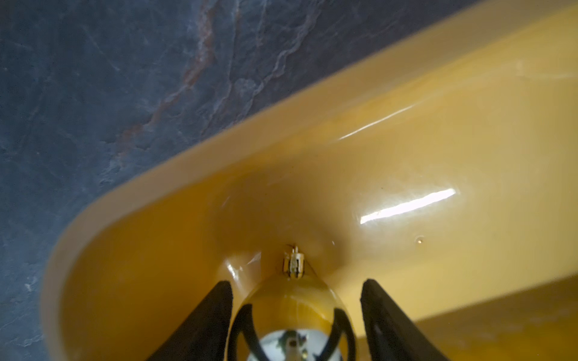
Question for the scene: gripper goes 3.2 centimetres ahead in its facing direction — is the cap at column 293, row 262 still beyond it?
No.
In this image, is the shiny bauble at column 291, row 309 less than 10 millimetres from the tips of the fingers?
No.
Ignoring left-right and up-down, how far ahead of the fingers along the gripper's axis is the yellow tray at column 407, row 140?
3.2 centimetres.
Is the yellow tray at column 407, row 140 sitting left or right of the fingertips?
Right.
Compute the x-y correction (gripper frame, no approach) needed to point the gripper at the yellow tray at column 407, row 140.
5.5 centimetres to the right, 5.9 centimetres up.
